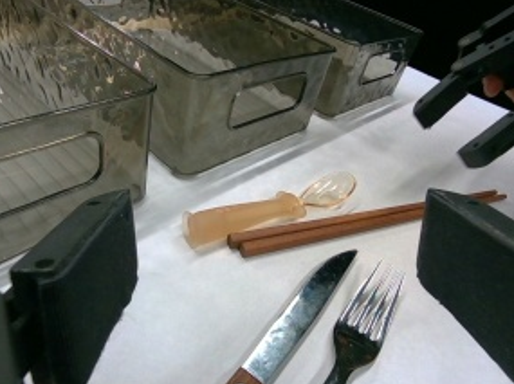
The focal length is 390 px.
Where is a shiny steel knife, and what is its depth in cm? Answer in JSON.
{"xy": [253, 375], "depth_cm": 16.7}
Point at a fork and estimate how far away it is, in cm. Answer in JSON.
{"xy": [363, 325], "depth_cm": 20.3}
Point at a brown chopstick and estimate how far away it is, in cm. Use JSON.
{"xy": [258, 242], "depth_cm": 22.8}
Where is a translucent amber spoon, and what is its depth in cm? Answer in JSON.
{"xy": [211, 224], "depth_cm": 22.3}
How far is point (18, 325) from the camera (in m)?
0.061
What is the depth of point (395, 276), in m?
0.237
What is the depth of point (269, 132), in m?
0.313
